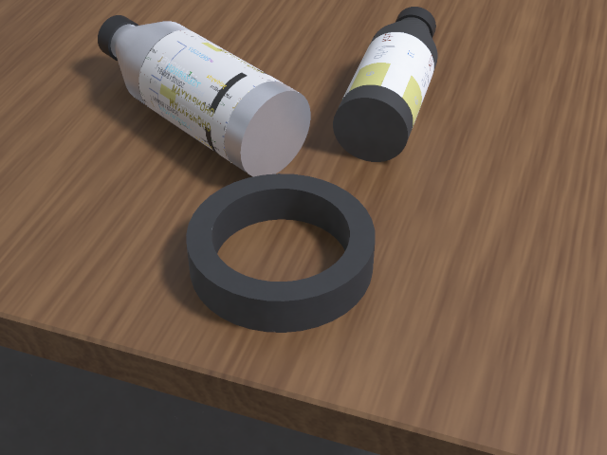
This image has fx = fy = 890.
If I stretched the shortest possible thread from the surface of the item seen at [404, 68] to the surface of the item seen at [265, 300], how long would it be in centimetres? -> About 5.5 cm.
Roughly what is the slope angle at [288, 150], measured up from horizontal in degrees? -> About 90°.
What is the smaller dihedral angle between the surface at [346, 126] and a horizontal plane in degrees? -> About 90°.
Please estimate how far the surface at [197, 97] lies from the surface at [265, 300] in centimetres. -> About 15.8 cm.
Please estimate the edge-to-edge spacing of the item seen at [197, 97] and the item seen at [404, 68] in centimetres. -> About 1.4 cm.
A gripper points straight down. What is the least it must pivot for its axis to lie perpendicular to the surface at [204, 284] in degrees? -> About 90°.
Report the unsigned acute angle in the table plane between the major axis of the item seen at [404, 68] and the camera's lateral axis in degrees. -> About 73°.
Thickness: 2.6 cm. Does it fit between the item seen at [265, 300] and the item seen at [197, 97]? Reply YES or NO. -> NO.
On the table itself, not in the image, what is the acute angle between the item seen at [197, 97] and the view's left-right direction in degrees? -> About 46°.
